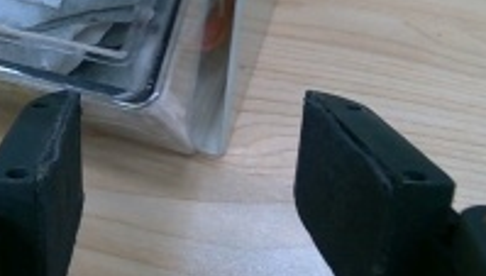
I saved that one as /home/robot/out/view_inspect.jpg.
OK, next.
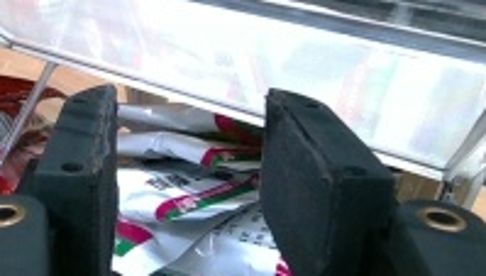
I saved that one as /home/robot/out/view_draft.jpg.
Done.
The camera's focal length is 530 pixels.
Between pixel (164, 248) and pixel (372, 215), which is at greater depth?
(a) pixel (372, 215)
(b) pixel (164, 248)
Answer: b
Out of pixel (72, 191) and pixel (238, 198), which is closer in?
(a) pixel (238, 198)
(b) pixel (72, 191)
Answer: b
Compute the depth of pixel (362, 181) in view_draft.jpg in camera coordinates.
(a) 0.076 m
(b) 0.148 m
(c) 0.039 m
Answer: a
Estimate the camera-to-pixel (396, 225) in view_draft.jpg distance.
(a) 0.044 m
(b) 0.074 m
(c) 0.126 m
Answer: b
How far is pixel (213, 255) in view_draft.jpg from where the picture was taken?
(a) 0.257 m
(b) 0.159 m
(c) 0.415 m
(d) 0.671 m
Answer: b
